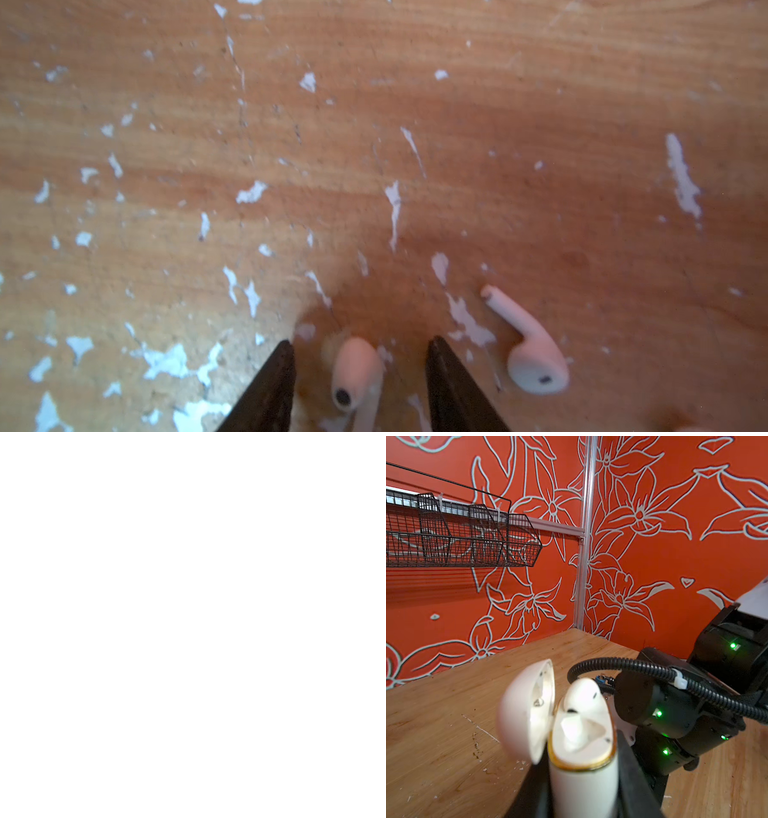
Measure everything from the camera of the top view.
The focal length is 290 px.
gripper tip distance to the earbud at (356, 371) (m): 0.005
